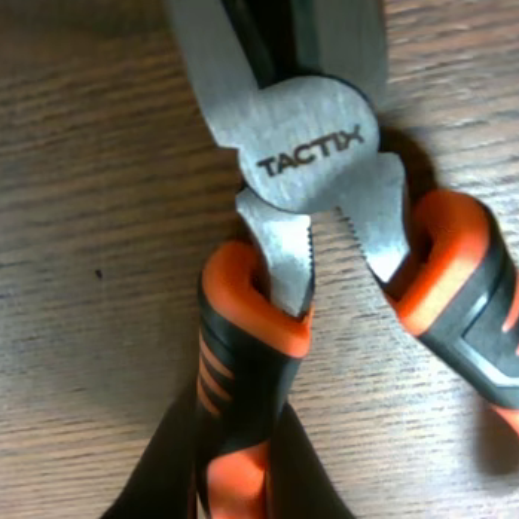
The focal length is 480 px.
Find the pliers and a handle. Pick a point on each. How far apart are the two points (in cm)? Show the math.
Pliers: at (283, 43), depth ≈ 6.0 cm
Handle: at (253, 341), depth ≈ 7.2 cm
Gap across the image ≈ 3.9 cm
Depth gap = 7.2 - 6.0 = 1.2 cm
Straight-line distance = √(gap across the image² + depth gap²) = √(3.9² + 1.2²) = 4.1 cm
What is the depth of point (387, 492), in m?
0.109
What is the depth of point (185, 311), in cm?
8.4
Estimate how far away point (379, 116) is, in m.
0.067
